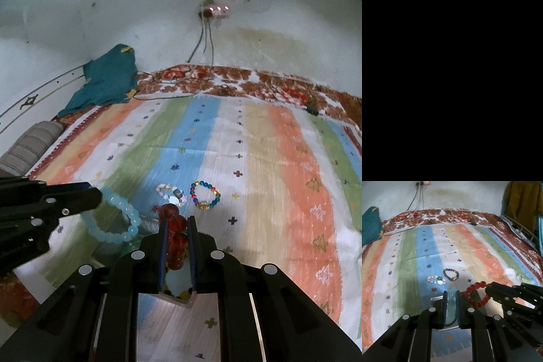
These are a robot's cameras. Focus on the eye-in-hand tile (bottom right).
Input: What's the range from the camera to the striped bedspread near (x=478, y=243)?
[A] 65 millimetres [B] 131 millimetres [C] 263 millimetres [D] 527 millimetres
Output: D
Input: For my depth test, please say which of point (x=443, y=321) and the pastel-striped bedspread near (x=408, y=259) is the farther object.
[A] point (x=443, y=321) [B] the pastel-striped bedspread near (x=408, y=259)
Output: B
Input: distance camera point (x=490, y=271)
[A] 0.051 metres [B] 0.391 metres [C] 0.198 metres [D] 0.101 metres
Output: B
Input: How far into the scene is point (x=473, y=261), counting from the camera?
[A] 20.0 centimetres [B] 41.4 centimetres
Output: B
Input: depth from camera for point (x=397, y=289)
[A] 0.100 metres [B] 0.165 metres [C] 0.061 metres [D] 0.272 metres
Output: D
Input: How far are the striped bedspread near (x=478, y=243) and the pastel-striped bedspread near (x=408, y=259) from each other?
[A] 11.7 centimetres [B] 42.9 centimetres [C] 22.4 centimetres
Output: B
